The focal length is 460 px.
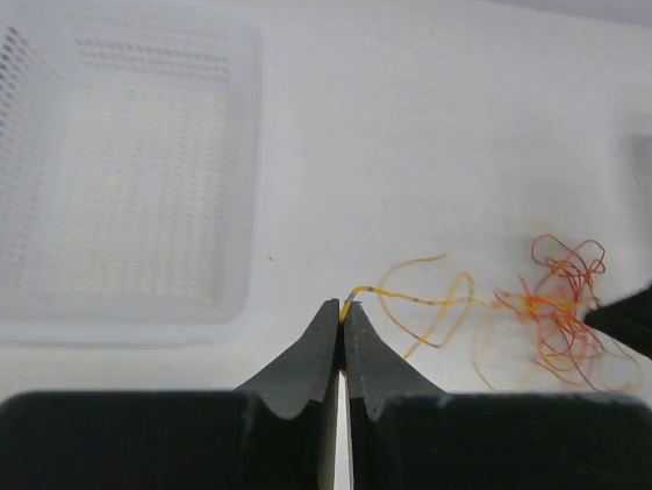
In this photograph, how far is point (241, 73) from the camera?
56.0 cm

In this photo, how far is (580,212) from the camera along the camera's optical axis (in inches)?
23.72

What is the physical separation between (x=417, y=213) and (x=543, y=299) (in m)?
0.190

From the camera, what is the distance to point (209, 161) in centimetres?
54.8

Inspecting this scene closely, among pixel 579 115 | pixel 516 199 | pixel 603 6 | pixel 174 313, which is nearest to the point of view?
pixel 174 313

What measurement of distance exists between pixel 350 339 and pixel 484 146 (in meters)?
0.570

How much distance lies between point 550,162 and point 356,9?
13.78 inches

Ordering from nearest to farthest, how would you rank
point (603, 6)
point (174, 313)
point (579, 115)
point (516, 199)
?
point (174, 313), point (516, 199), point (579, 115), point (603, 6)

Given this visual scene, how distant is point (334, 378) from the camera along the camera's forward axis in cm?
8.6

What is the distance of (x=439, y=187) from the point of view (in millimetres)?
582

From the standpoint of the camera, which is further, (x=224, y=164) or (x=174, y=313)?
(x=224, y=164)

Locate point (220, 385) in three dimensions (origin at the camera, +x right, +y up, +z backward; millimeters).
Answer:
(-112, -147, -467)

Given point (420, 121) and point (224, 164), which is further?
point (420, 121)

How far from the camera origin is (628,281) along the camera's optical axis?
578 millimetres

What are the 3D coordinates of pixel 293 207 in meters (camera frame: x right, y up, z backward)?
(-0.042, 0.042, -0.544)

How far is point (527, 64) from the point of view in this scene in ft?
2.207

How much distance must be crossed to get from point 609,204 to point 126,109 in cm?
64.6

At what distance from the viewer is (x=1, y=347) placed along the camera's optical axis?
45.4 cm

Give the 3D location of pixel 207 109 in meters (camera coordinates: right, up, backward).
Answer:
(-0.150, 0.166, -0.571)

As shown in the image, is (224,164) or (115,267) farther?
(224,164)

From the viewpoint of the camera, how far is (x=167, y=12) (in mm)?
498

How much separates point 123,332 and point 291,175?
261 mm

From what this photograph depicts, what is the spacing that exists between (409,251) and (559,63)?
410mm
